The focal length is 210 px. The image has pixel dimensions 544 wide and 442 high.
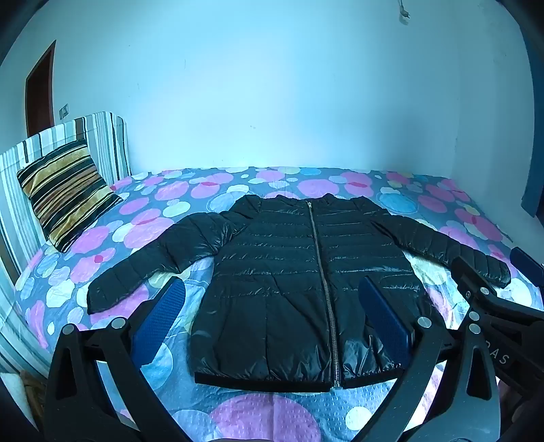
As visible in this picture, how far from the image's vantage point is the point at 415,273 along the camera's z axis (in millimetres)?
378

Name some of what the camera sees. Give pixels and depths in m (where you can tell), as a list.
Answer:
- bed [272,414]
- black quilted puffer jacket [289,272]: 0.369 m
- striped headboard [101,143]: 0.760 m
- striped cushion [64,190]

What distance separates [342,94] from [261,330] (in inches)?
36.64

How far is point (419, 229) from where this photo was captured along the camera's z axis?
46.7 cm

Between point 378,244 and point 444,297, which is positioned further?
point 378,244

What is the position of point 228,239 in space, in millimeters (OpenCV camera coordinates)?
(-103, 44, 480)

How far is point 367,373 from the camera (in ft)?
0.635

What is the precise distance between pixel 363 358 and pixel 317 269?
19.4cm

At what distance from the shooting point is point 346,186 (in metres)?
0.770

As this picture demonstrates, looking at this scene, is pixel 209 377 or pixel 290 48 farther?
pixel 290 48

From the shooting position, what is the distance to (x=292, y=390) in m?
0.190

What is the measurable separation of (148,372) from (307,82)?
105.0 centimetres

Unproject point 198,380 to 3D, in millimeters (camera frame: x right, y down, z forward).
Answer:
(-92, 200, 193)

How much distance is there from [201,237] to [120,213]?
479 mm

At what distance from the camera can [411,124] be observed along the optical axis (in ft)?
2.568

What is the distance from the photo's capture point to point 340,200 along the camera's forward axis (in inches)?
23.98

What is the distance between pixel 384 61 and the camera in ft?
2.135

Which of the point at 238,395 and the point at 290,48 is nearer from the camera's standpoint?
the point at 238,395
